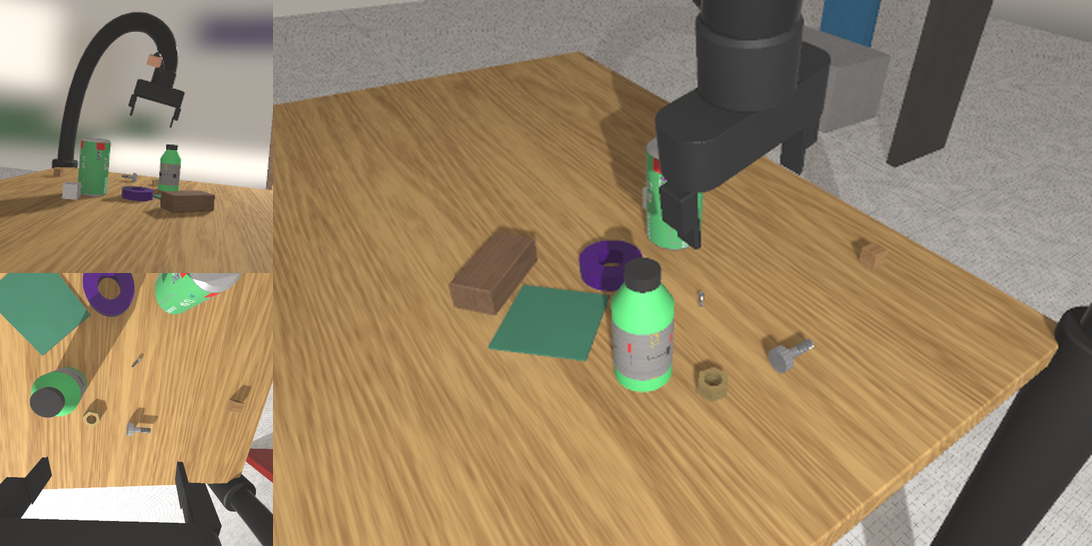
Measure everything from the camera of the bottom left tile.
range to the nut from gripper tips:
17.2 cm
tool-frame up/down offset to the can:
15.0 cm up
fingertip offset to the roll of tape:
3.2 cm left / 14.6 cm up / 16.6 cm forward
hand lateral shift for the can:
7.5 cm right
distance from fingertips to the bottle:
9.7 cm
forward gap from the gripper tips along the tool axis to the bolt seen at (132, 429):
15.3 cm
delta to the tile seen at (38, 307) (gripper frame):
12.3 cm left / 14.1 cm up / 16.2 cm forward
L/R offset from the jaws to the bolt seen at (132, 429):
0.4 cm right
